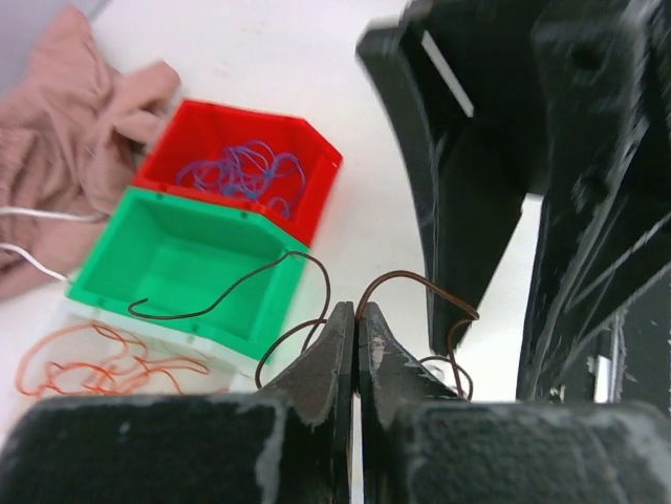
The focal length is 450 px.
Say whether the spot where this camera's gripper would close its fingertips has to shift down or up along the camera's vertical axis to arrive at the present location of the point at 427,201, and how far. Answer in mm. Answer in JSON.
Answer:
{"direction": "up", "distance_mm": 37}

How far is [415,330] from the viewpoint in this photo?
1.453 ft

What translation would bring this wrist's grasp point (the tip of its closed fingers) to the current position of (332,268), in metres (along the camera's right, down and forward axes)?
(-0.009, -0.002, 0.332)

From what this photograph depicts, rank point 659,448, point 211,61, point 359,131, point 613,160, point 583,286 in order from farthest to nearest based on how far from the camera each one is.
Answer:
point 211,61 → point 359,131 → point 583,286 → point 613,160 → point 659,448

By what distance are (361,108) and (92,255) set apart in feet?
1.148

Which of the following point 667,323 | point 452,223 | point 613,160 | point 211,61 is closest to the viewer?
point 613,160

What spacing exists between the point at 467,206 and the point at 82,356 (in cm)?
39.3

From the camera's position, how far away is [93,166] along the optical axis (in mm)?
483

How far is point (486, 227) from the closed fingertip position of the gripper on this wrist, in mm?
64

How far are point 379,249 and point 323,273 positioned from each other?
65 millimetres

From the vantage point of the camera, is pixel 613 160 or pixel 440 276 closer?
pixel 613 160

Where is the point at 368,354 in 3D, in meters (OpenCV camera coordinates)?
(0.007, 0.022, 0.097)

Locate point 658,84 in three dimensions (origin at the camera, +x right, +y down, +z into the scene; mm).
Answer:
(75, -39, 100)

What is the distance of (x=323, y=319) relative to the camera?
453 millimetres

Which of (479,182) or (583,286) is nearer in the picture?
(583,286)

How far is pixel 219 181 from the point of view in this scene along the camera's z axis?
529mm

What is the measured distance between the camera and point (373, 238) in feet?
1.617

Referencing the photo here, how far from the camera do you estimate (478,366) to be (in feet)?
1.384

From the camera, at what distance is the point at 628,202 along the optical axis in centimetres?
13.9

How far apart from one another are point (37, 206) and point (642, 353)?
644 millimetres

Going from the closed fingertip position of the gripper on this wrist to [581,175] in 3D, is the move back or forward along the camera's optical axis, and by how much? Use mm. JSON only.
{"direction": "back", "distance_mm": 36}

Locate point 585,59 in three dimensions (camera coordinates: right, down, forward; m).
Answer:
(0.054, -0.042, 0.095)

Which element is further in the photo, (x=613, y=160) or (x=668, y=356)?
(x=668, y=356)

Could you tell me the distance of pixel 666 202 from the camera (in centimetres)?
13.3

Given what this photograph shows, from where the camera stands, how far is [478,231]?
0.171 m

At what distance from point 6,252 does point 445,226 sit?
48.7 cm

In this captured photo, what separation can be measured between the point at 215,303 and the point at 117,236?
111 mm
